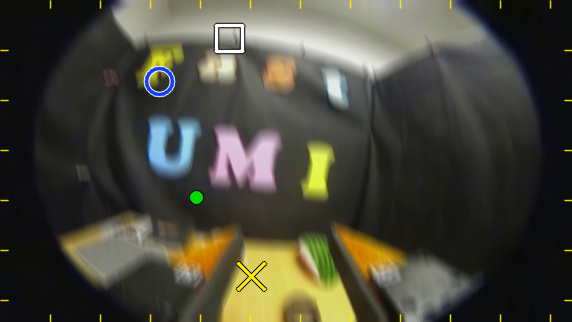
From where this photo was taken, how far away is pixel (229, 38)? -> 0.934m
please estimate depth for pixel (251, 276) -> 0.479m
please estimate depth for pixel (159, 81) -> 0.777m
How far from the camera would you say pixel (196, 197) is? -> 0.842m
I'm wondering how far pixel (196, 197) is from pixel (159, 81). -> 0.859m
